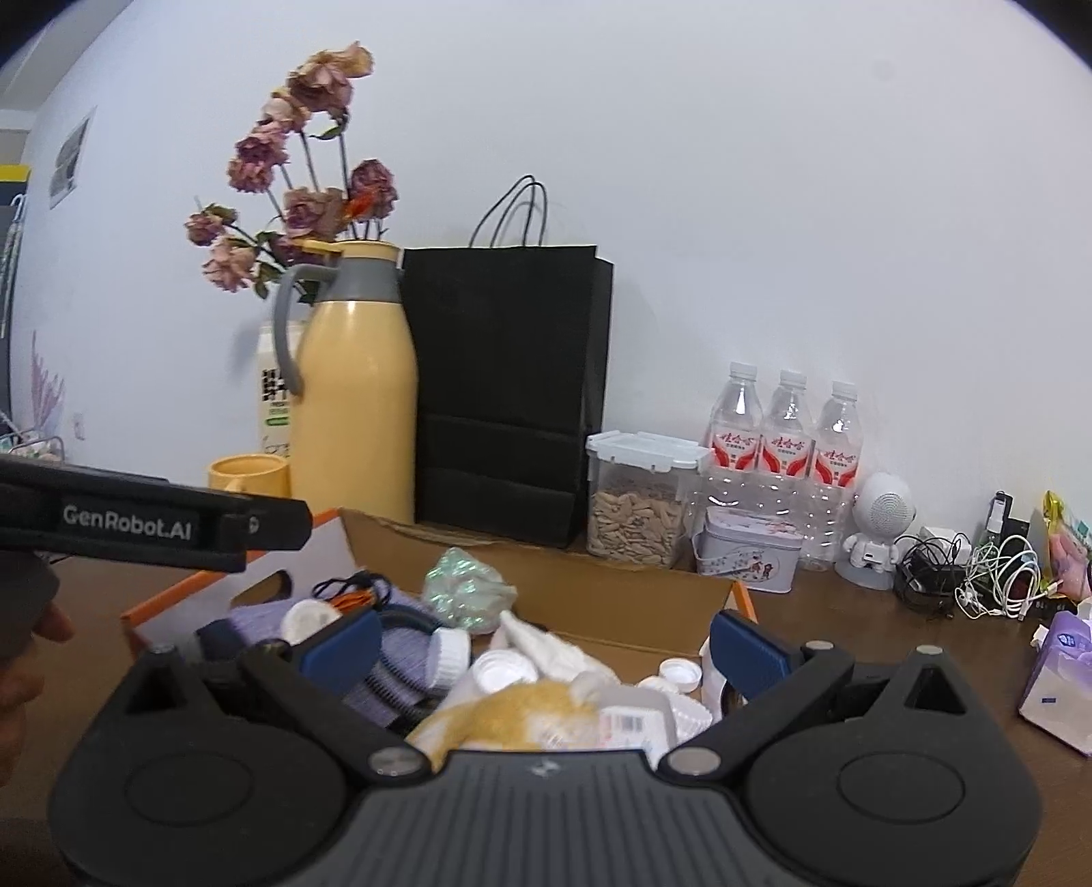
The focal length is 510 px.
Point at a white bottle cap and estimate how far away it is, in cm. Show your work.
Position in the image: (498, 669)
Opposite edges: (473, 677), (531, 661)
Size in pixels = √((531 − 473)² + (677 − 661)²) = 60 px
Real size ≈ 2.8 cm
Distance = focal length × real size / size in pixels = 510 × 2.8 / 60 = 23.8 cm
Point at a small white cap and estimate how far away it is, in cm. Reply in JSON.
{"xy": [449, 645], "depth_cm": 27.8}
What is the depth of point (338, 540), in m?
0.398
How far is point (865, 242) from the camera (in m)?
0.480
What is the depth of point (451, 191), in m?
0.614
